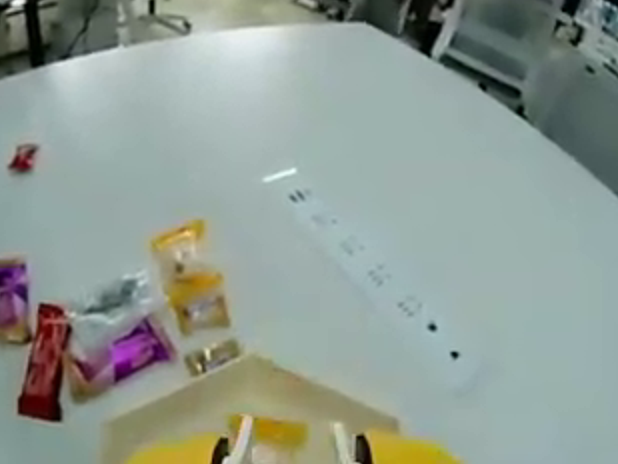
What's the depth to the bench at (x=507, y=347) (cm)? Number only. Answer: 37.1
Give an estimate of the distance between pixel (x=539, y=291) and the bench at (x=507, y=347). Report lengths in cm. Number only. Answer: 10.7
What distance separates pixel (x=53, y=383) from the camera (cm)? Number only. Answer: 25.1
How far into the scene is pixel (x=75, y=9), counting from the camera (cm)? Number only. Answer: 189.8
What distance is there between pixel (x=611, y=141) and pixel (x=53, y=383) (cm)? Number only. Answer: 105.8
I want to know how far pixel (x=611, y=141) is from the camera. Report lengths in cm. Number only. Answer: 76.7
